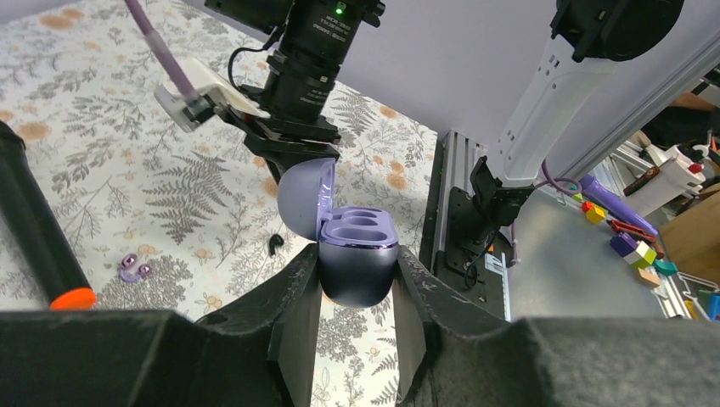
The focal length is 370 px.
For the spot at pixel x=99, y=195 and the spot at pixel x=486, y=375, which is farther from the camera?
spot at pixel x=99, y=195
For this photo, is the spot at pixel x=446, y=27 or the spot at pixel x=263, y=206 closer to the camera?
spot at pixel x=263, y=206
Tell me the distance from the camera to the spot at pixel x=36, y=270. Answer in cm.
32.6
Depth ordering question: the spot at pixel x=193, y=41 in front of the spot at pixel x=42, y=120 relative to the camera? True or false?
false
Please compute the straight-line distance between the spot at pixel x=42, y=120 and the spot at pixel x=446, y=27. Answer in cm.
67.2
